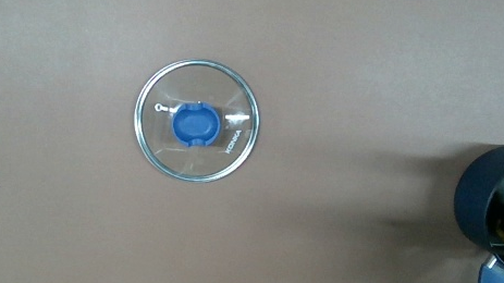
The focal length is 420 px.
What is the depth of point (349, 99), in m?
0.591
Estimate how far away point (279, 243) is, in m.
0.624
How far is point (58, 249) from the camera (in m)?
0.623
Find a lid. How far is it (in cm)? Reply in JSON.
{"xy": [228, 137], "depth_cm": 59.8}
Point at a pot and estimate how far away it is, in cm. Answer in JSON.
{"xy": [489, 198], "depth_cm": 53.2}
